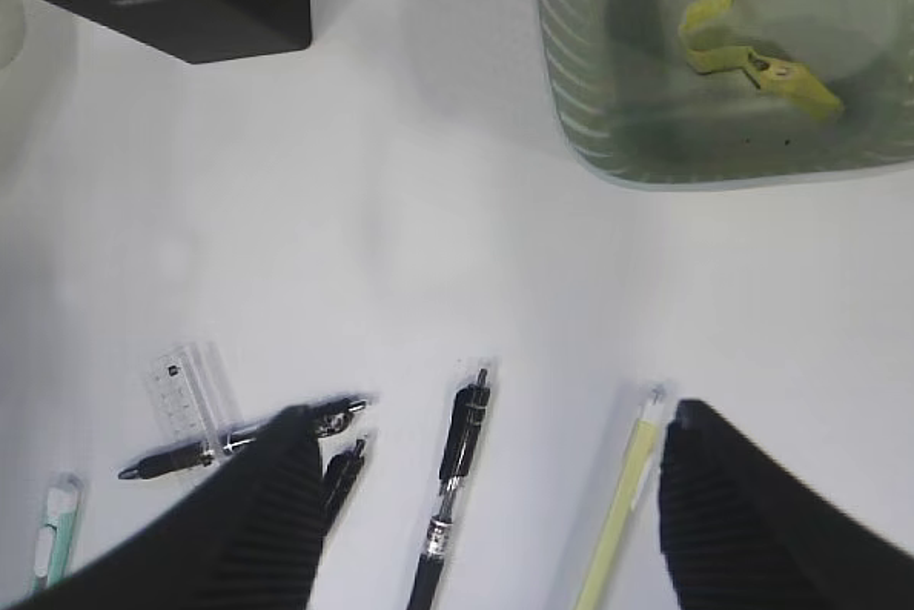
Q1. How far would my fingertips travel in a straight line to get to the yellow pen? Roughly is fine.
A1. 0.23 m

